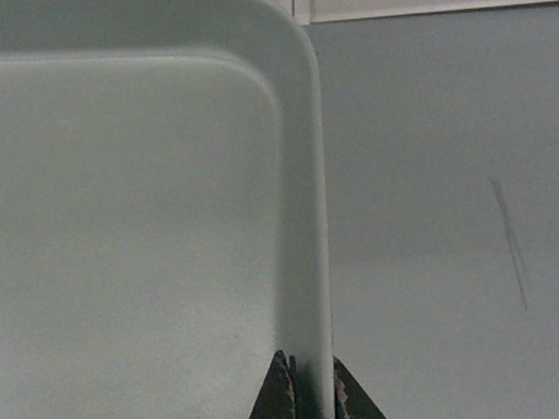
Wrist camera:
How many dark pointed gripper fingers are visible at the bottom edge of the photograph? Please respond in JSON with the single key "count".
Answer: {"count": 2}
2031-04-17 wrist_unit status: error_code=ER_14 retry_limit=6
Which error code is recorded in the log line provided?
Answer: ER_14
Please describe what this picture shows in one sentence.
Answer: The picture shows part of a pale grey tray with a rounded corner beside a plain grey surface bearing a thin dark mark, with the dark tips of a gripper at the bottom edge.
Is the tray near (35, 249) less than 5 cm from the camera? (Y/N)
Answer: N
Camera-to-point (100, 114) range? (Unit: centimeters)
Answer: 13.9 cm
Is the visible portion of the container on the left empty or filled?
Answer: Empty
